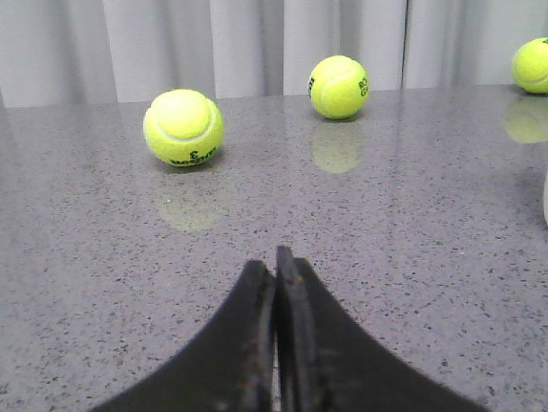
how about the point at (352, 21), is it farther than 500 millimeters from the camera
Return a boolean. -> True
I'm checking: the point at (484, 306) further than 500 millimeters from the camera? Return a boolean. -> False
distance camera the point at (545, 69) -> ~545 millimeters.
nearer the camera? the point at (444, 179) or the point at (534, 44) -> The point at (444, 179).
Checking: how far is the point at (355, 212) from my camera right now? -> ~324 millimeters.
Measure the point at (444, 179) to the point at (352, 21), straight line. -> ~336 millimeters.
